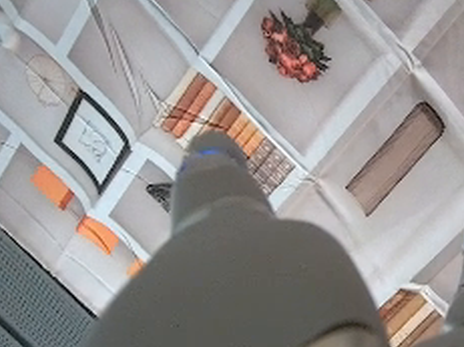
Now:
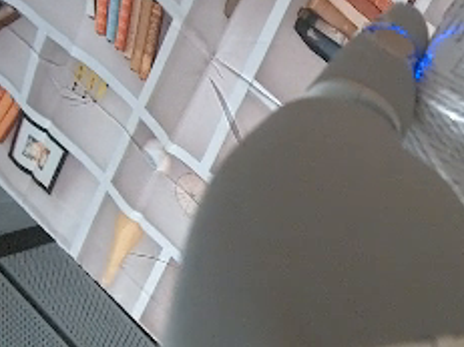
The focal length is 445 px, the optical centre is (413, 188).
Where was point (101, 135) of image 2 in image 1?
out of view
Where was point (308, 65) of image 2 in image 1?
out of view
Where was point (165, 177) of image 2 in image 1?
[13, 56]
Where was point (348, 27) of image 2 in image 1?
out of view
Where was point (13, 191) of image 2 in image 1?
out of view
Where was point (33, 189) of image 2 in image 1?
out of view
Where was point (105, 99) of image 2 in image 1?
out of view
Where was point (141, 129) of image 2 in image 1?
out of view
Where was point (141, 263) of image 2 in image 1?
out of view
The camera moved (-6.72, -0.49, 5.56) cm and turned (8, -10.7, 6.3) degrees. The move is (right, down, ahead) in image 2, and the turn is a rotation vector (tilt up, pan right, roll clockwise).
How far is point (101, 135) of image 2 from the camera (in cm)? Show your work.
Same point in image 1: out of view, so can't triangulate
Depth: about 73.6 cm
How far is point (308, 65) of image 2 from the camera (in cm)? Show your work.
Same point in image 1: out of view, so can't triangulate
Depth: about 60.0 cm
